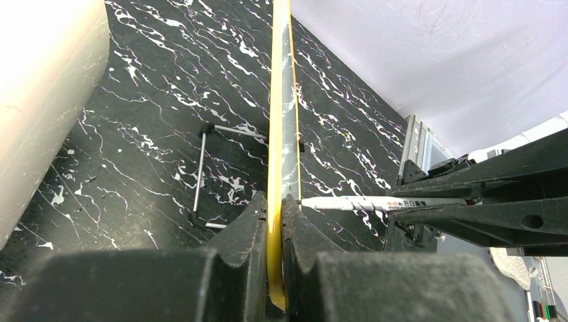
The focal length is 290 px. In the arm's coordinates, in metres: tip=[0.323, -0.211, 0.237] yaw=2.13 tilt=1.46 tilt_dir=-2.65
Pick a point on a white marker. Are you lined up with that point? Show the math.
White marker: at (349, 202)
Going straight down, the gripper lands at: (274, 198)
Offset right in the image ≈ 0.071 m
Offset up in the image ≈ 0.021 m
Image right, in the arm's axes = (cos(yaw), sin(yaw)) = (cos(2.13), sin(2.13)) = (-0.531, 0.848)
Image up, in the arm's axes = (-sin(yaw), cos(yaw)) = (-0.848, -0.531)
Move = offset right × image right + offset up × image up = 0.071 × (-0.531, 0.848) + 0.021 × (-0.848, -0.531) = (-0.056, 0.049) m
Goal = tip + move = (0.323, -0.211) + (-0.056, 0.049) = (0.267, -0.162) m
Distance to move = √((-0.056)² + 0.049²) = 0.074 m
Lined up (within 0.02 m)? 0.074 ≥ 0.02, so no
